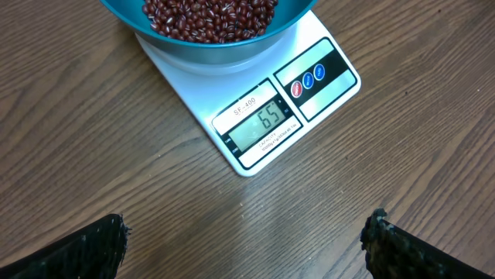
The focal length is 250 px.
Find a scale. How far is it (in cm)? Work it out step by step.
Pixel: (258, 100)
Endpoints: (190, 110), (314, 15)
Size in the image = √((314 - 190)² + (110 - 15)²) = 156 px
True size ≈ 15.1 cm
Depth = focal length · true size / size in the image = 250 · 15.1 / 156 = 24.2 cm
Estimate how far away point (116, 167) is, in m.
0.224
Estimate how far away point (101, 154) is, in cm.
22.4
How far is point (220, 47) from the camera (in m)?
0.144
